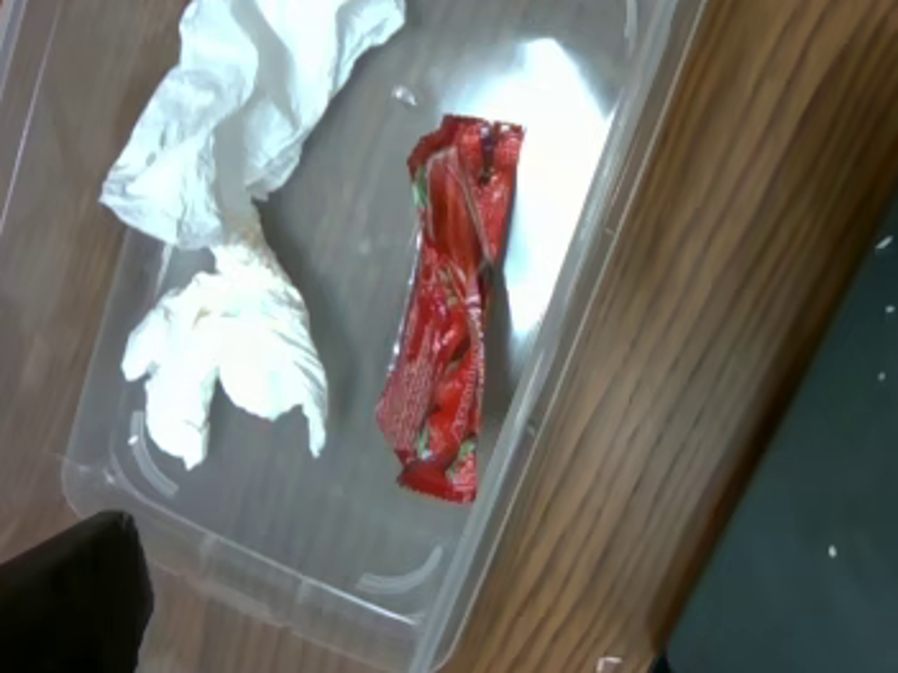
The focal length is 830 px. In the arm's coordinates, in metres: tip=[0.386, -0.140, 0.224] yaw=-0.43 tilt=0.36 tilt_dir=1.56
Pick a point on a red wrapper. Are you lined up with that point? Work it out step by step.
Red wrapper: at (464, 157)
Going straight down, the gripper lands at: (634, 288)
Gap right in the picture ≈ -0.062 m
Gap up in the picture ≈ 0.051 m
Picture right, in the arm's axes = (cos(yaw), sin(yaw)) = (cos(-0.43), sin(-0.43)) = (0.909, -0.417)
Picture up, in the arm's axes = (-sin(yaw), cos(yaw)) = (0.417, 0.909)
Move = gap right · picture right + gap up · picture up = -0.062 · (0.909, -0.417) + 0.051 · (0.417, 0.909) = (-0.035, 0.072) m
Goal = tip + move = (0.386, -0.140) + (-0.035, 0.072) = (0.351, -0.068) m
Distance to move = √((-0.035)² + 0.072²) = 0.080 m
Lined up (within 0.02 m)? 0.080 ≥ 0.02, so no
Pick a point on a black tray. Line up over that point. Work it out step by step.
Black tray: at (807, 638)
Going straight down, the gripper lands at: (634, 288)
Gap right in the picture ≈ 0.070 m
Gap up in the picture ≈ -0.134 m
Picture right, in the arm's axes = (cos(yaw), sin(yaw)) = (cos(-0.43), sin(-0.43)) = (0.909, -0.417)
Picture up, in the arm's axes = (-sin(yaw), cos(yaw)) = (0.417, 0.909)
Move = gap right · picture right + gap up · picture up = 0.070 · (0.909, -0.417) + (-0.134) · (0.417, 0.909) = (0.008, -0.151) m
Goal = tip + move = (0.386, -0.140) + (0.008, -0.151) = (0.394, -0.291) m
Distance to move = √(0.008² + (-0.151)²) = 0.151 m
Lined up before moving (within 0.02 m)? 0.151 ≥ 0.02, so no
